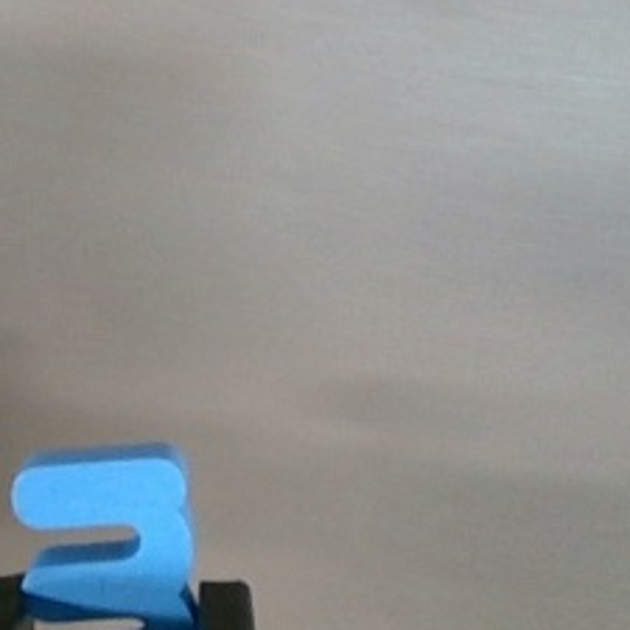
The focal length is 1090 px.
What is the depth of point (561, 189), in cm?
23.5
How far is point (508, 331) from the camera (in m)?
0.240
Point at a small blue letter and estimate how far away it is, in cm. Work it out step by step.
Pixel: (105, 578)
Opposite edges: (23, 589), (191, 571)
Apparent size = sqrt((191 - 23)**2 + (589 - 571)**2) = 169 px
True size ~ 2.3 cm
Distance from the camera = focal length * true size / apparent size = 1090 * 2.3 / 169 = 14.8 cm
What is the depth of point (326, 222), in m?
0.235
